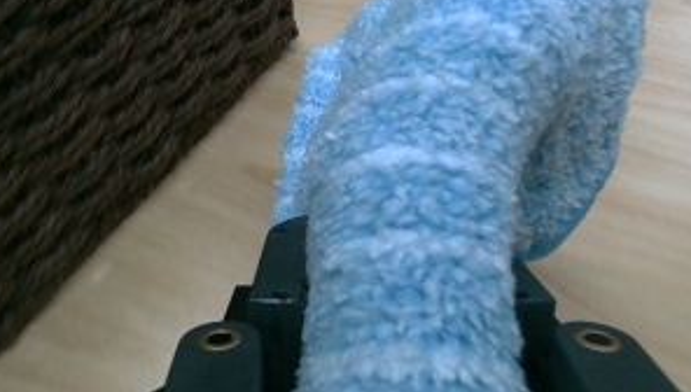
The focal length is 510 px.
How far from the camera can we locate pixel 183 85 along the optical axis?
0.204 m

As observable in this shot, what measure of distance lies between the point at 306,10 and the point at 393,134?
22.7 centimetres

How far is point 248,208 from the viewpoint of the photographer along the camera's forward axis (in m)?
0.202

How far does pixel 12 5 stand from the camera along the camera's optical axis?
13.9cm

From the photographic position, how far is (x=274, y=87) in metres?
0.245

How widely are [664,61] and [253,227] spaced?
22.1 cm

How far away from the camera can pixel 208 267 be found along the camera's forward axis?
0.186 m

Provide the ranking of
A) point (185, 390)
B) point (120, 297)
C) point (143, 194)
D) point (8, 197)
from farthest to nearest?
point (143, 194), point (120, 297), point (8, 197), point (185, 390)

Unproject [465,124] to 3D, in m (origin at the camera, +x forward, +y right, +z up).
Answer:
(0.078, 0.018, 0.011)

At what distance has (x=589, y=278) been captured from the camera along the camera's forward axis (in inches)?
7.33

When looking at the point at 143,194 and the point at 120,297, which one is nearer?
the point at 120,297

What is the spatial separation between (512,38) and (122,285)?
0.512ft

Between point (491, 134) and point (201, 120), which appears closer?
point (491, 134)

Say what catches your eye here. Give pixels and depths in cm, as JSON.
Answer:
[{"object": "sock", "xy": [447, 215], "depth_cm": 7.1}]

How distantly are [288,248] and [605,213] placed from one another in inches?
6.20

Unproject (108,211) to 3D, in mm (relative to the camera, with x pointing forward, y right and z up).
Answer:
(188, -89, -6)

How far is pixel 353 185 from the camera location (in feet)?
0.249

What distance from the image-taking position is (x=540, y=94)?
8.6 centimetres
